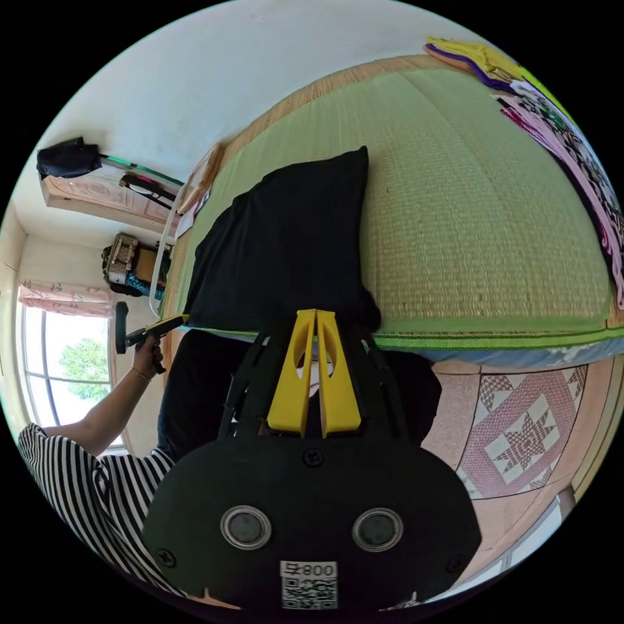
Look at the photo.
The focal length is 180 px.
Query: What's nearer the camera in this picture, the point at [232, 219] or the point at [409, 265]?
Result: the point at [409, 265]
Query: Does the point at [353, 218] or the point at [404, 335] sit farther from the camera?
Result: the point at [353, 218]
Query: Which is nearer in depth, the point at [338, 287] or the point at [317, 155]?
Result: the point at [338, 287]
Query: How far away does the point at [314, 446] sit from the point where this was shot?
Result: approx. 4.8 cm
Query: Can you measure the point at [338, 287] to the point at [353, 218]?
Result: approx. 11.6 cm
